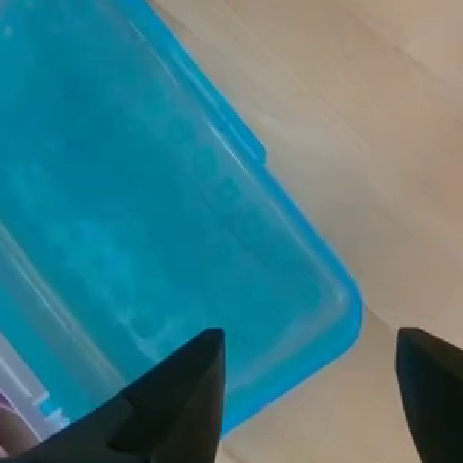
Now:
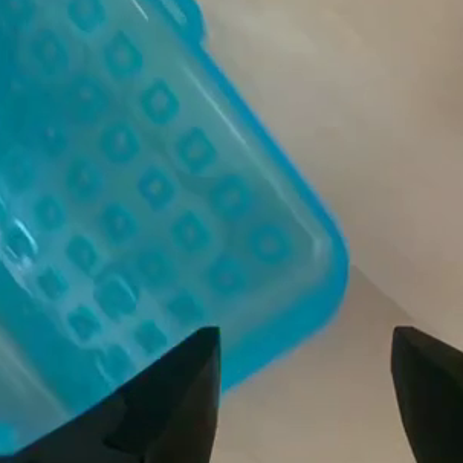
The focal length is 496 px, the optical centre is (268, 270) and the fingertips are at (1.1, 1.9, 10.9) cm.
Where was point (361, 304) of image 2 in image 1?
[372, 340]
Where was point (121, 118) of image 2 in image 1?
[200, 202]
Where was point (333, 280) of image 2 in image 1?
[351, 319]
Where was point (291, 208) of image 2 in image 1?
[320, 266]
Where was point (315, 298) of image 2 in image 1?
[338, 332]
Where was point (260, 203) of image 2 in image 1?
[297, 261]
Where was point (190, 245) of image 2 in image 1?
[246, 290]
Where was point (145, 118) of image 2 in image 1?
[217, 202]
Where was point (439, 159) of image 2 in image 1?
[426, 231]
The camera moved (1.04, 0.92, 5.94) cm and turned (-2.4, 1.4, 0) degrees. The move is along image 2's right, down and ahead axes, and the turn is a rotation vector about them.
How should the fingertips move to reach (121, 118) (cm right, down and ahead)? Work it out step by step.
Match in image 1: (200, 202)
Lens distortion: small
Corrected for the turn = (200, 202) rotated by (2.4, -1.4, 0) degrees = (187, 180)
Shift in x = 187 - 121 = 66 px
Pixels from centre = 187 - 268 = -81 px
Depth = (focal length * move right - pixels from centre * move ahead) / shift = (496 * 1.04 - (-81) * 5.94) / 66 = (515.84 - (-481.14)) / 66 = 996.98 / 66 = 15.1 cm
Right of the camera = (x - centre x) * depth / focal length = (121 - 268) * 15.1 / 496 = -4.5 cm
Down from the camera = (y - centre y) * depth / focal length = (118 - 270) * 15.1 / 496 = -4.6 cm
Offset = (right, down, depth) - fingertips = (-4.5, -4.6, 15.1) - (1.1, 1.9, 10.9) = (-5.6, -6.5, 4.2) cm
Between the fingers? no
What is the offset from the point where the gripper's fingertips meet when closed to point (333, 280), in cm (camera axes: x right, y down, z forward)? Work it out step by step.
Match in image 1: (351, 319)
Lens distortion: small
Corrected for the turn = (351, 319) rotated by (2.4, -1.4, 0) degrees = (338, 298)
Shift in y = 298 - 280 = 18 px
Pixels from centre = 298 - 270 = 28 px
Depth = (focal length * move down - pixels from centre * move ahead) / shift = (496 * 0.92 - 28 * 5.94) / 18 = (456.32 - 166.32) / 18 = 290 / 18 = 16.1 cm
Right of the camera = (x - centre x) * depth / focal length = (333 - 268) * 16.1 / 496 = 2.1 cm
Down from the camera = (y - centre y) * depth / focal length = (280 - 270) * 16.1 / 496 = 0.3 cm
Offset = (right, down, depth) - fingertips = (2.1, 0.3, 16.1) - (1.1, 1.9, 10.9) = (1.0, -1.6, 5.2) cm
Between the fingers? no
